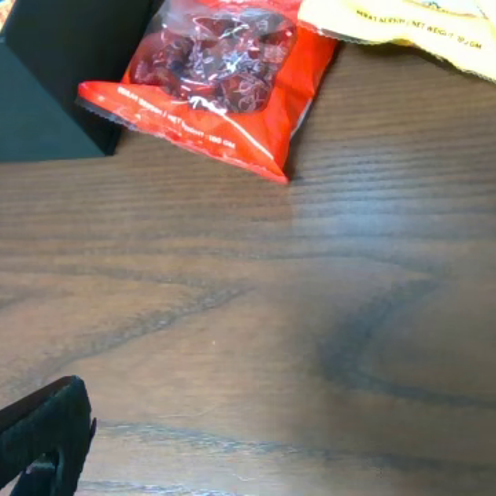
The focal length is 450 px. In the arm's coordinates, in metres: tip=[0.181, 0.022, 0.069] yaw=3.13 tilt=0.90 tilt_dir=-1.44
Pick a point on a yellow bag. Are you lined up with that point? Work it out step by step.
Yellow bag: at (448, 26)
Going straight down, the gripper lands at: (336, 434)
Gap right in the picture ≈ 0.061 m
Gap up in the picture ≈ 0.175 m
Picture right, in the arm's axes = (cos(yaw), sin(yaw)) = (cos(3.13), sin(3.13)) = (-1.000, 0.012)
Picture up, in the arm's axes = (-sin(yaw), cos(yaw)) = (-0.012, -1.000)
Move = gap right · picture right + gap up · picture up = 0.061 · (-1.000, 0.012) + 0.175 · (-0.012, -1.000) = (-0.063, -0.174) m
Target = tip + move = (0.181, 0.022) + (-0.063, -0.174) = (0.118, -0.152) m
Length of the move = √((-0.063)² + (-0.174)²) = 0.185 m
Lined up (within 0.02 m)? 0.185 ≥ 0.02, so no
